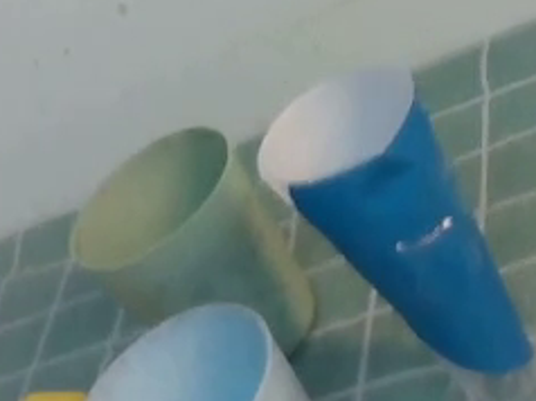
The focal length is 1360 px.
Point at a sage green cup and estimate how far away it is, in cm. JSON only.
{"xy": [188, 230], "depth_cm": 51.5}
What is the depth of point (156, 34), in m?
0.713
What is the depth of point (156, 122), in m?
0.749
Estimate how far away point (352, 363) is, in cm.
54.3
